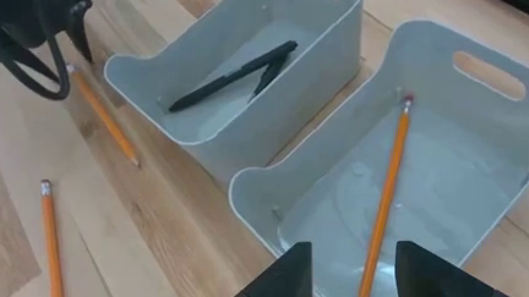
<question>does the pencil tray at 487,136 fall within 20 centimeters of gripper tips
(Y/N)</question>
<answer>N.</answer>
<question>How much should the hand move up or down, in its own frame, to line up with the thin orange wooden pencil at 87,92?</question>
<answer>Up 0.2 centimeters.</answer>
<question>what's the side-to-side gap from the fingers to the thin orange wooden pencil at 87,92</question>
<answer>Left 25.9 centimeters.</answer>
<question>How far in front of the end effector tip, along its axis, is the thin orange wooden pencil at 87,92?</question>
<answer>About 34.2 centimeters.</answer>
